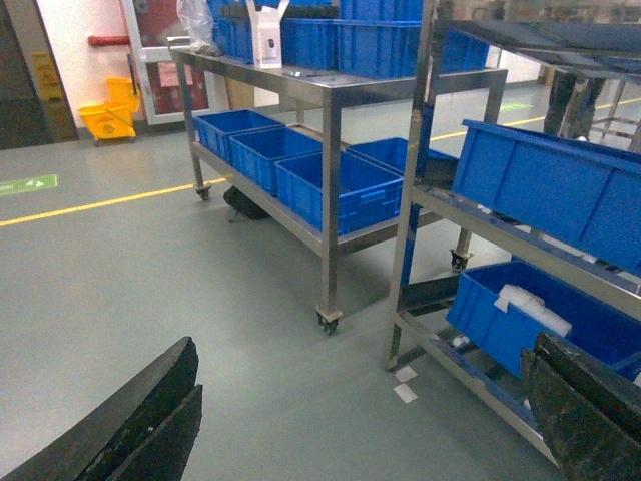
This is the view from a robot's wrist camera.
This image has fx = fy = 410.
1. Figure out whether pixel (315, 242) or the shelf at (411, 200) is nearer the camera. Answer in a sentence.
It looks like the shelf at (411, 200) is nearer.
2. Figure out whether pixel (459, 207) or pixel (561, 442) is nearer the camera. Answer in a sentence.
It looks like pixel (561, 442) is nearer.
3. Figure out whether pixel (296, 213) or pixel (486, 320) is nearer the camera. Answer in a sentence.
It looks like pixel (486, 320) is nearer.
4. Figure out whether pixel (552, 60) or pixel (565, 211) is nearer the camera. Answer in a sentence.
It looks like pixel (565, 211) is nearer.
